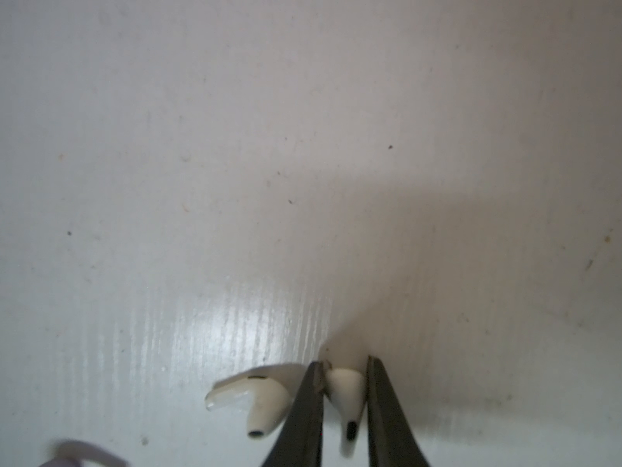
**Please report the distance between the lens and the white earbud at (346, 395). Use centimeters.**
That's 9.2 cm.

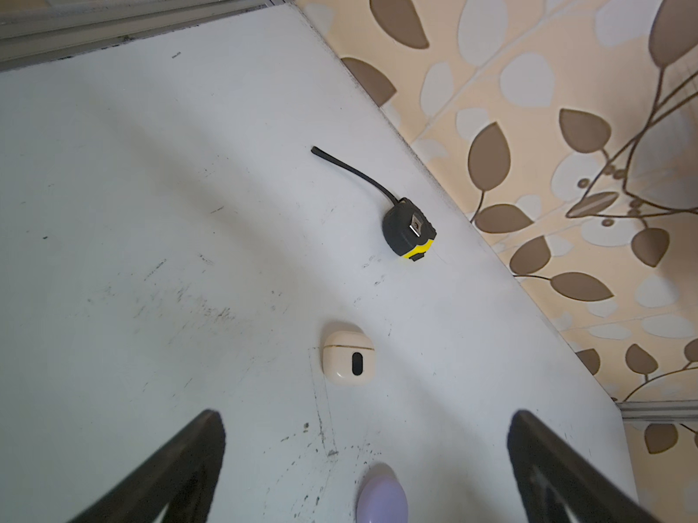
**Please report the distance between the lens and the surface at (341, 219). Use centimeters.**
That's 34.9 cm.

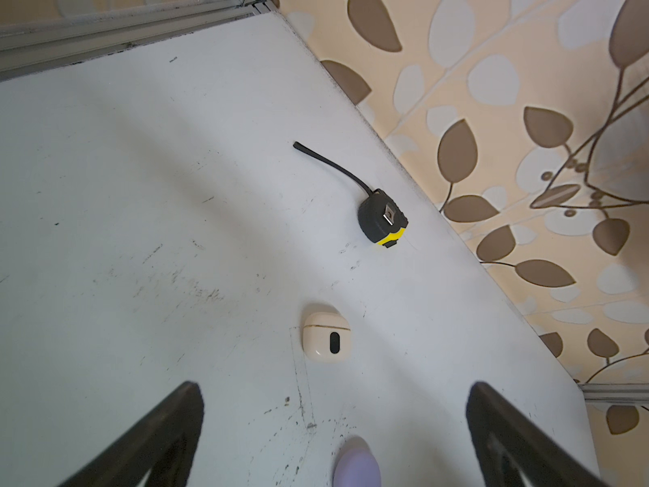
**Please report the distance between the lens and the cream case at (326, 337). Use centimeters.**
That's 26.7 cm.

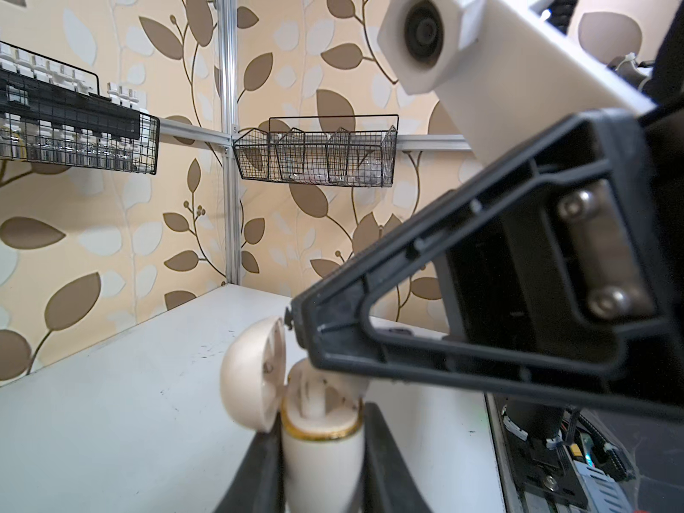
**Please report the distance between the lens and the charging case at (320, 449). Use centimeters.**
That's 6.7 cm.

